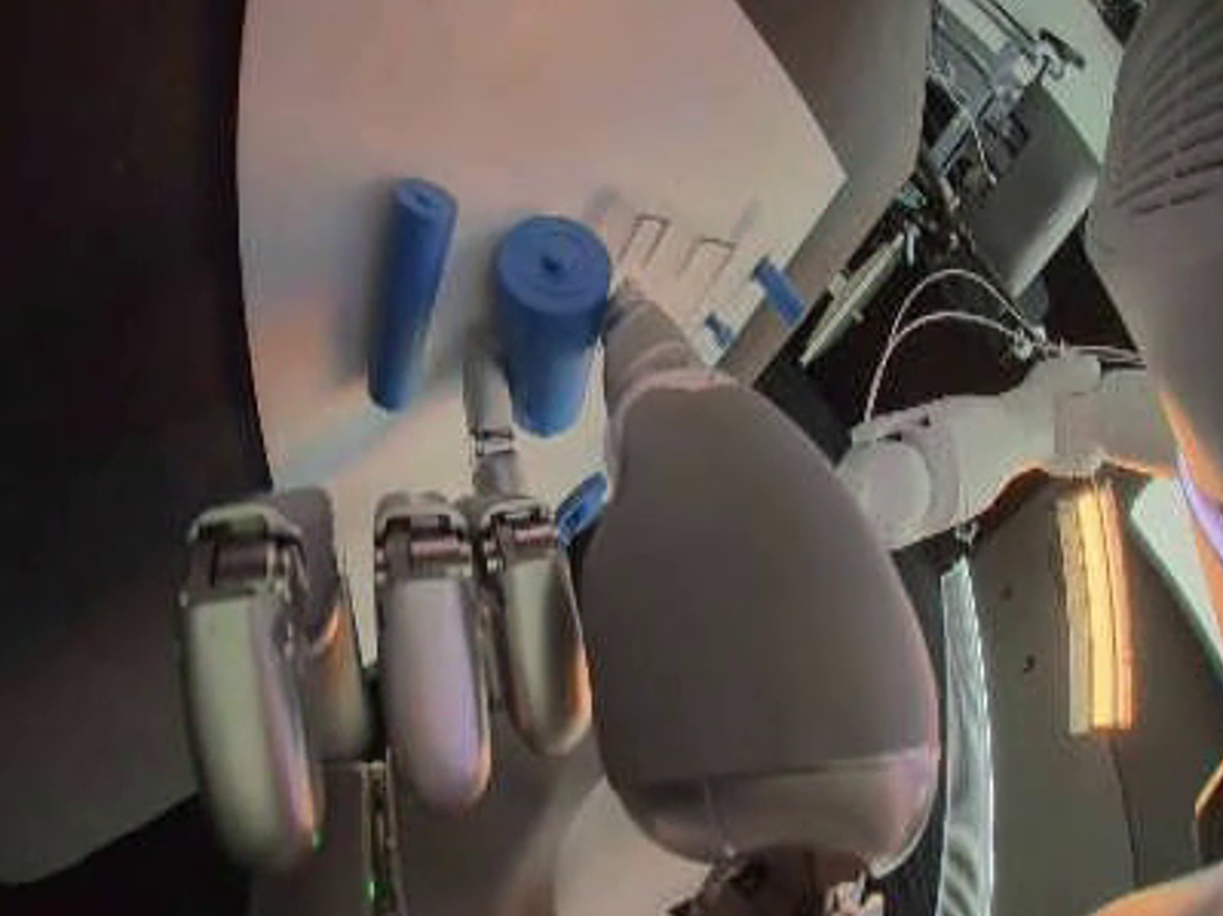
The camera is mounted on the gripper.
In this image, the depth of the blue cylinder at (421, 231) is roughly three inches.
Lengthwise, the blue cylinder at (421, 231) comes in at around two inches.
